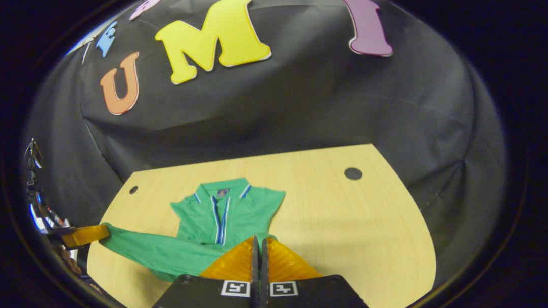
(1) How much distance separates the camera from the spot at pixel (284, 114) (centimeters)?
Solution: 48.9 cm.
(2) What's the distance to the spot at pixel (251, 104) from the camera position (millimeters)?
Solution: 467 mm.
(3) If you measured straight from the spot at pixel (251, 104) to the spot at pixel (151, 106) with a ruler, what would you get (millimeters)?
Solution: 384 mm.
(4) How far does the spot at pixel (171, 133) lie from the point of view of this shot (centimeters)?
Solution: 54.0 cm.
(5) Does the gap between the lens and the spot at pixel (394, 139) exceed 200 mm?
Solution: Yes.
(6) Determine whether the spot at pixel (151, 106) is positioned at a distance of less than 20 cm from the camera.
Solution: No.
